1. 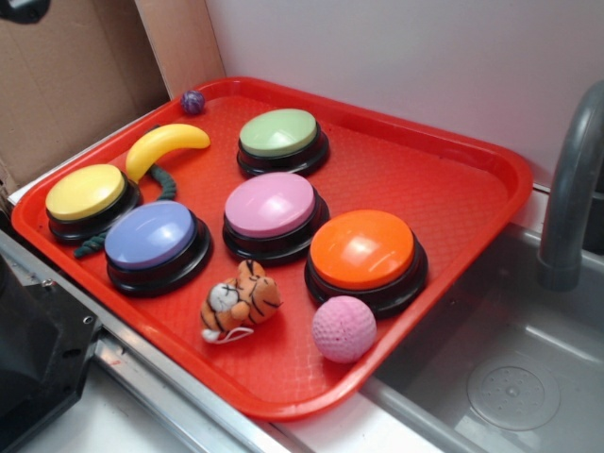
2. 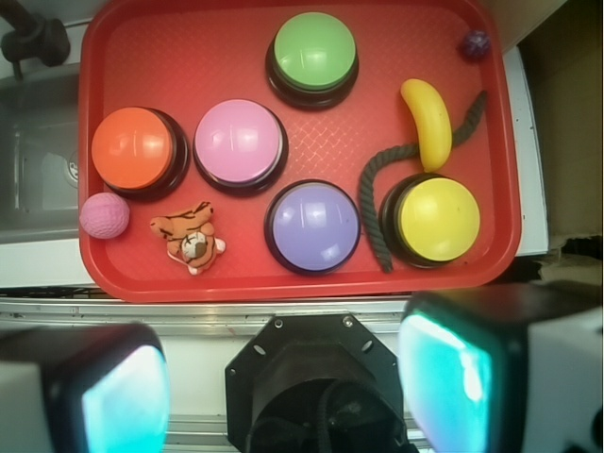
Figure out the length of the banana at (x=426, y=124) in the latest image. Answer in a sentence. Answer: Along its longest axis, the banana at (x=426, y=124) in the latest image measures 8 cm.
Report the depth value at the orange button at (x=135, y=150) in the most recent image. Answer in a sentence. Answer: Relative to the camera, the orange button at (x=135, y=150) in the most recent image sits at a depth of 26 cm.
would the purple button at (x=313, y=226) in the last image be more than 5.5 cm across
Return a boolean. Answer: true
